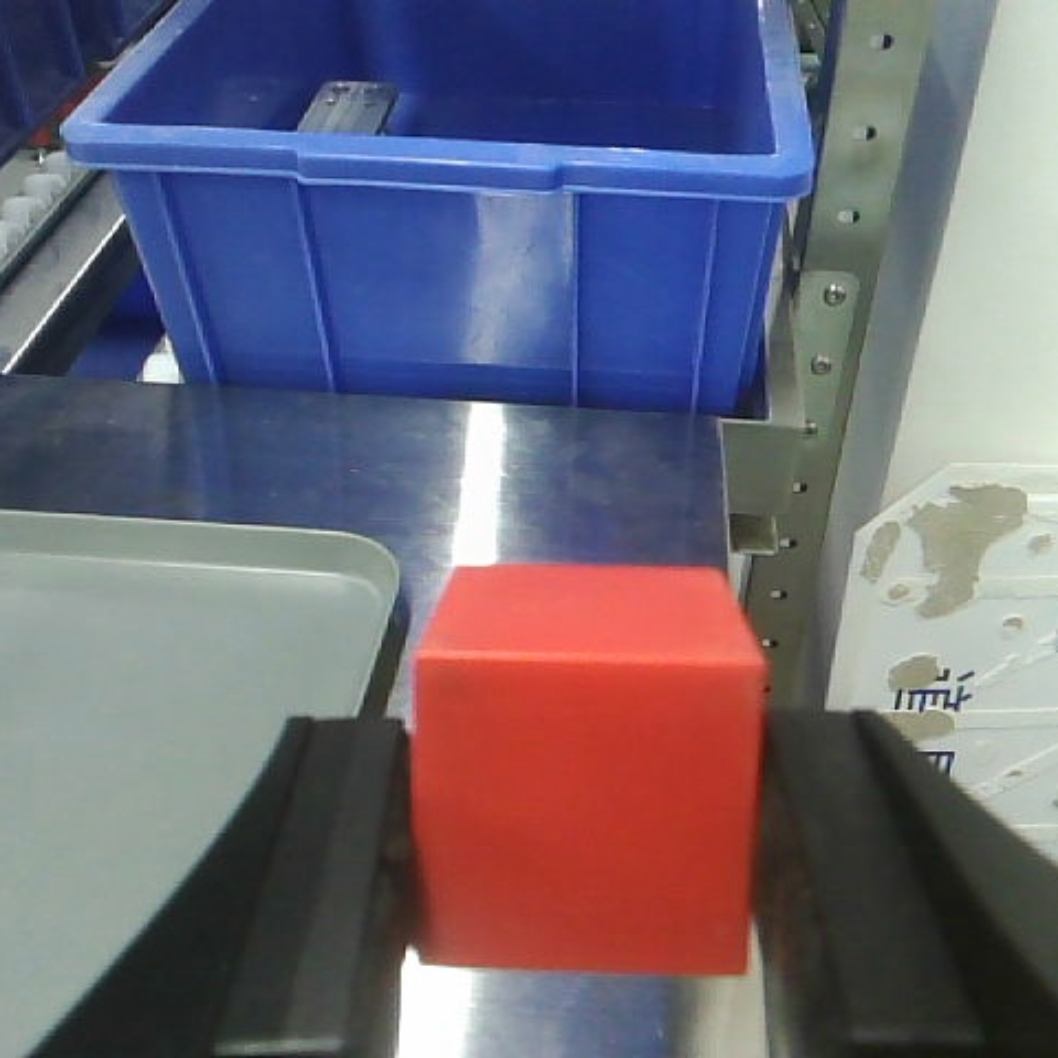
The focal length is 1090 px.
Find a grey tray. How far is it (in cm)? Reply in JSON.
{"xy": [91, 677], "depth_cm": 39.6}
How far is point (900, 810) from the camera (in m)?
0.095
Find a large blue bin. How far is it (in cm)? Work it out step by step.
Position in the image: (552, 232)
Opposite edges: (126, 206), (783, 206)
Apparent size = 783 - 126 = 657 px
Real size: about 31.3 cm
Distance = focal length * real size / apparent size = 1090 * 31.3 / 657 = 51.9 cm
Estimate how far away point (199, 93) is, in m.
0.611
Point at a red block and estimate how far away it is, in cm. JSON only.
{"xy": [587, 695], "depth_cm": 9.9}
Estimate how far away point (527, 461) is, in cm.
53.2
